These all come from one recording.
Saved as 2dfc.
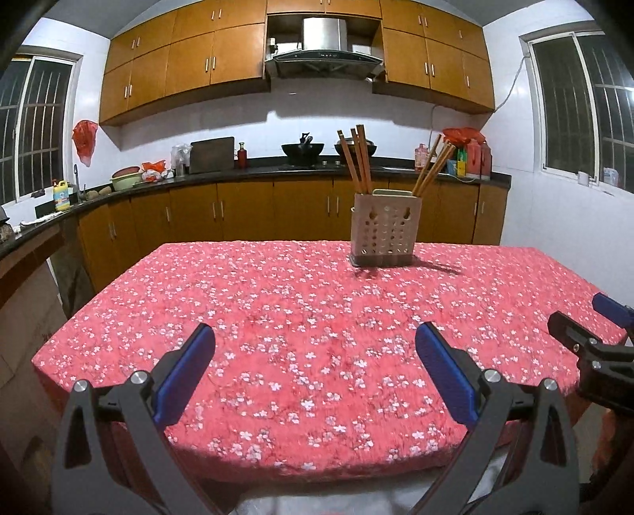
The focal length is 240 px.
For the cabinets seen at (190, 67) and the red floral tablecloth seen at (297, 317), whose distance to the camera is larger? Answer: The cabinets sits farther back.
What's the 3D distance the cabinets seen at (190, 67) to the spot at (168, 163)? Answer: Approximately 0.94m.
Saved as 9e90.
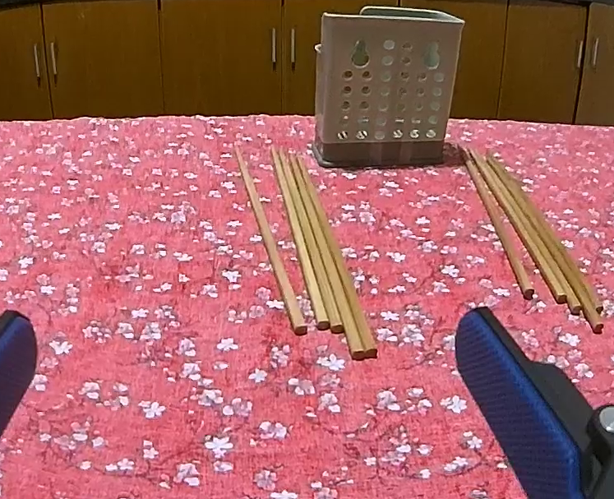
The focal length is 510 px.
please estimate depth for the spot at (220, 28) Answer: 1.41m or so.
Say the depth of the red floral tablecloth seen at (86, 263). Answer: It's about 0.32m away.
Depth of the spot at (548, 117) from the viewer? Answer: Looks like 1.76m.
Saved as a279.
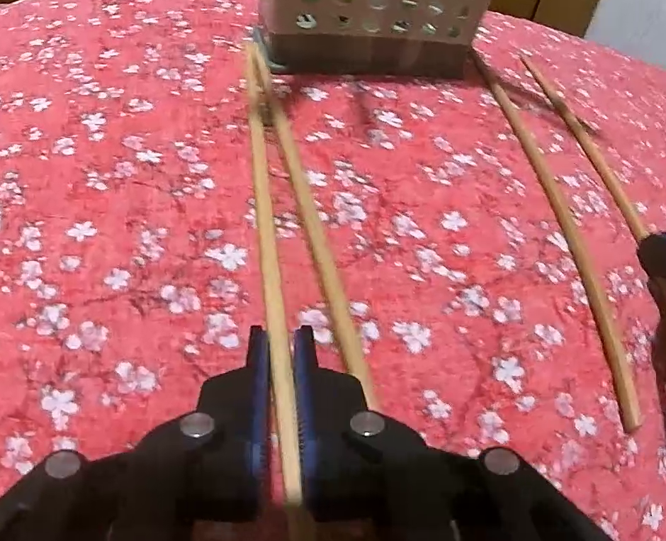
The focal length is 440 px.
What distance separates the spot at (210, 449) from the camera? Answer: Approximately 0.08m.
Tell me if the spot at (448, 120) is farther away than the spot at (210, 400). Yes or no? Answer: yes
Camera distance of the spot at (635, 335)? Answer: Maybe 0.16m.
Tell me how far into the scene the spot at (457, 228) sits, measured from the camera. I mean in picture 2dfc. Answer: 1.66m from the camera.
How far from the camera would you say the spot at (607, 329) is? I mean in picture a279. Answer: The depth is 0.16m.
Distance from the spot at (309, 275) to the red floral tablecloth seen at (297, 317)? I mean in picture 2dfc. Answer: Roughly 0.13m.
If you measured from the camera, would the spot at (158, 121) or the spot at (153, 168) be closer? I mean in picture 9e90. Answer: The spot at (153, 168) is nearer the lens.
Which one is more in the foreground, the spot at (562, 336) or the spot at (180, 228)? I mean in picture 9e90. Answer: That would be the spot at (562, 336).
